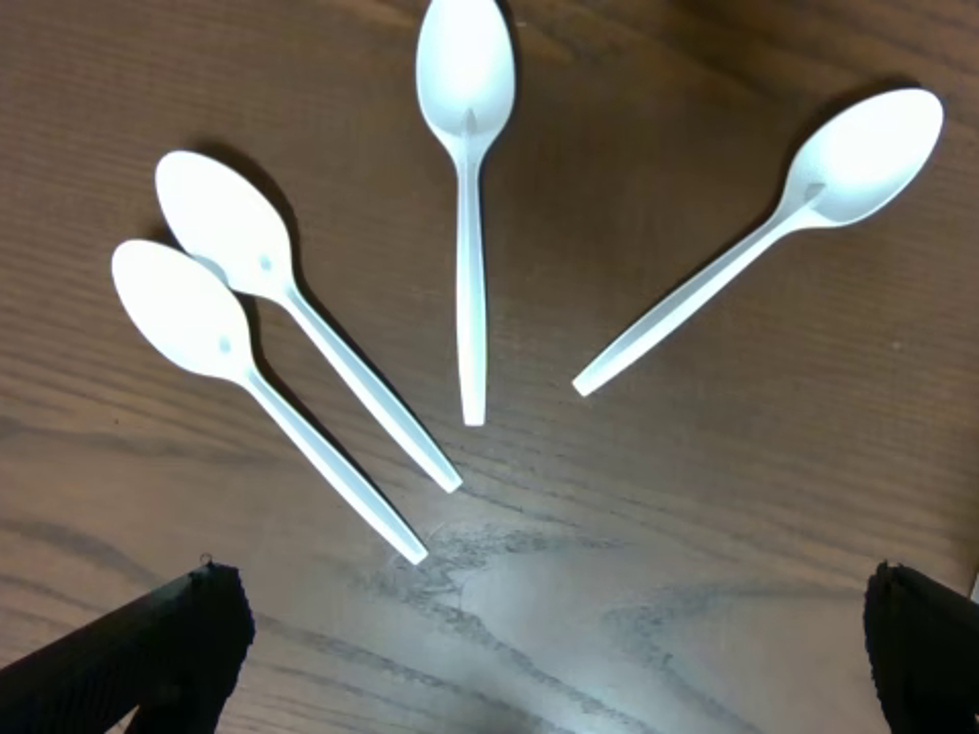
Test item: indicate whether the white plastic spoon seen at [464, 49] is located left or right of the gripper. left
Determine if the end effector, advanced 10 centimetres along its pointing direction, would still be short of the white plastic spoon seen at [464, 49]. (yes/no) yes
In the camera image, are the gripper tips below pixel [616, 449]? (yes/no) yes
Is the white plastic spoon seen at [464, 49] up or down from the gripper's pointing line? up
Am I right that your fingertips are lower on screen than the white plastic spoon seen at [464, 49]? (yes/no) yes
